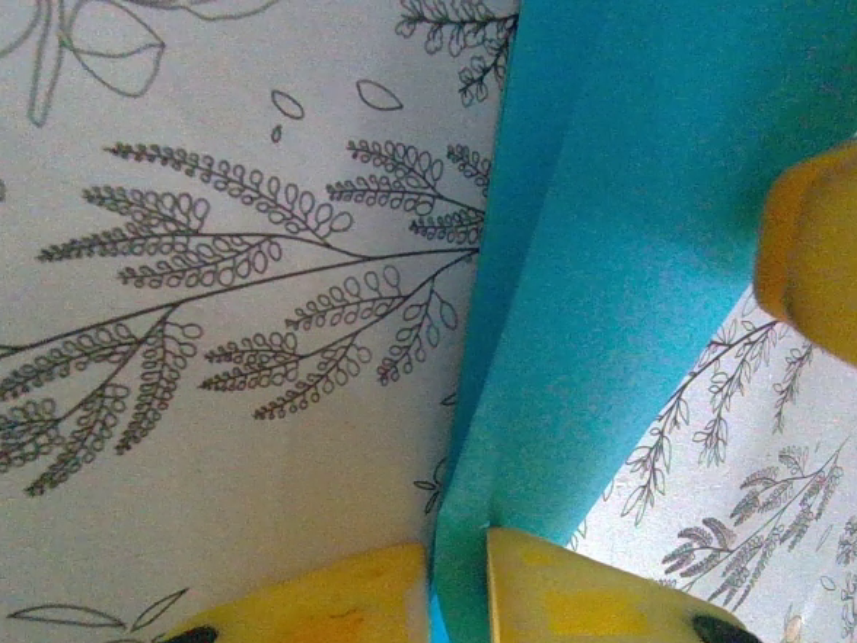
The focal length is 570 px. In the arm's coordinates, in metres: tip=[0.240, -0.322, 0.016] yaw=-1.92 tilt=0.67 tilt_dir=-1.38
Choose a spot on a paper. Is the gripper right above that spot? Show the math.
Paper: at (612, 292)
Spot straight below the gripper: (453, 558)
Error right in the picture ≈ 0.026 m
Error up in the picture ≈ 0.043 m
Picture right, in the arm's axes = (cos(yaw), sin(yaw)) = (cos(-1.92), sin(-1.92)) = (-0.342, -0.940)
Picture up, in the arm's axes = (-sin(yaw), cos(yaw)) = (0.940, -0.342)
Move = error right × picture right + error up × picture up = 0.026 × (-0.342, -0.940) + 0.043 × (0.940, -0.342) = (0.032, -0.039) m
New position = tip + move = (0.240, -0.322) + (0.032, -0.039) = (0.272, -0.361) m
Distance to move = √(0.032² + (-0.039)²) = 0.050 m
Lined up (within 0.02 m)? 0.050 ≥ 0.02, so no
